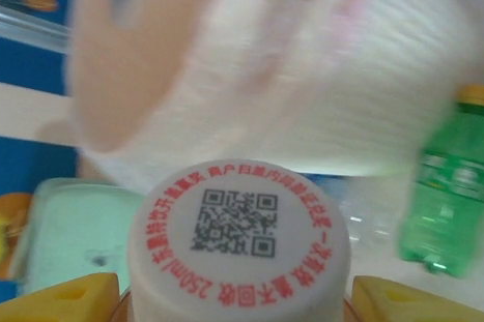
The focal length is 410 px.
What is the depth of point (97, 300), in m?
0.079
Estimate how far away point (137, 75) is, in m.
0.406
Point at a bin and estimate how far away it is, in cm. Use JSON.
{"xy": [316, 77], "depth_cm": 22.3}
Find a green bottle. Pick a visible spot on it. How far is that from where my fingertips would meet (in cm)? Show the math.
Where the fingertips would meet: pixel (237, 294), depth ≈ 9.4 cm
Green bottle: pixel (451, 181), depth ≈ 32.2 cm
Forward = object depth − fingertip depth = 32.2 − 9.4 = 22.8 cm
Right of the fingertips ≈ 17.4 cm
Down from the fingertips ≈ -0.8 cm
Total distance = √(forward² + right² + down²) = √(22.8² + 17.4² + (-0.8)²) = 28.7 cm
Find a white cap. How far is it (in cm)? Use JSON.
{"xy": [238, 247], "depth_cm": 6.7}
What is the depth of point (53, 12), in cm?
81.5
